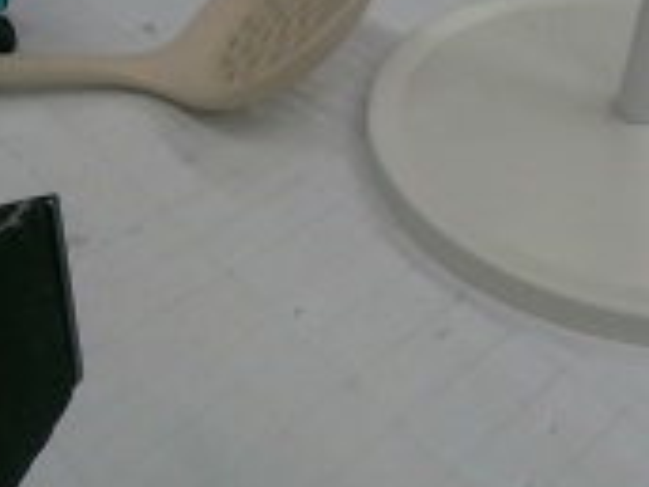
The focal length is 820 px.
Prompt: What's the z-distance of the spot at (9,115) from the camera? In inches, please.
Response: 13.3 in

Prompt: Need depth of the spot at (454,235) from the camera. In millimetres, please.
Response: 257 mm

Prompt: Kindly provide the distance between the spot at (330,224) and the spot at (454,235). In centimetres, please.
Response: 4.5 cm

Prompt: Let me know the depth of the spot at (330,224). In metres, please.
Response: 0.280 m

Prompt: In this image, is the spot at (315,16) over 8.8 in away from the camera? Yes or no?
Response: yes

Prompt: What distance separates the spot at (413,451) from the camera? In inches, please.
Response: 8.5 in

